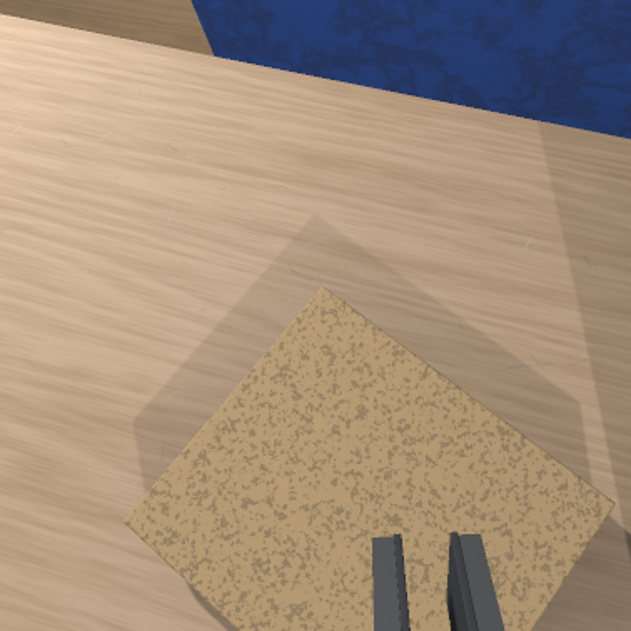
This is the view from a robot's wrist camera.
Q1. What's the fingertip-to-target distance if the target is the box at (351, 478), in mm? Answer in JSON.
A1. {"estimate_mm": 132}

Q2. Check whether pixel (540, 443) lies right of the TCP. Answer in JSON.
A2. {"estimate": true}

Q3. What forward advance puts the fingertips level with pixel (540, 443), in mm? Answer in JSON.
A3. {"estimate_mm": 134}

